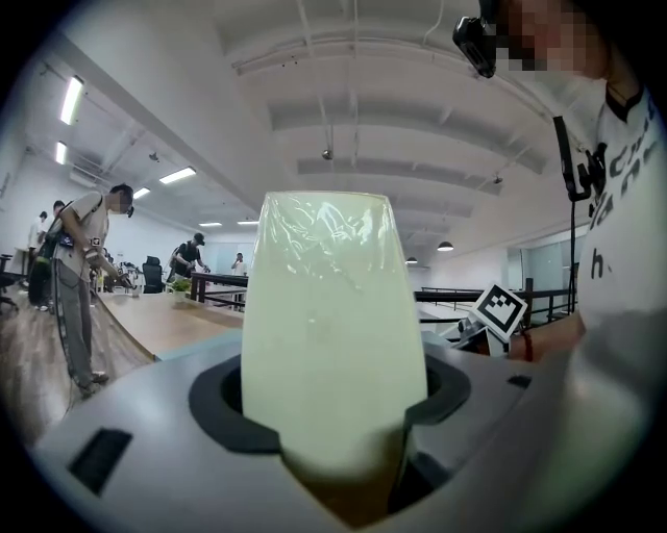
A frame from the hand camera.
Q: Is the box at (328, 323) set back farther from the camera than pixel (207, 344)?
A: No
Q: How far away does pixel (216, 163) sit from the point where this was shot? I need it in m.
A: 1.340
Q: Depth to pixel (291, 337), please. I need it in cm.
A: 6.9
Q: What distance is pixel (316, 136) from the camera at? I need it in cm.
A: 253.3
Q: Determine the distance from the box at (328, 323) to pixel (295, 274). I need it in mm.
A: 30
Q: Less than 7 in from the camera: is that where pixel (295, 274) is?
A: Yes
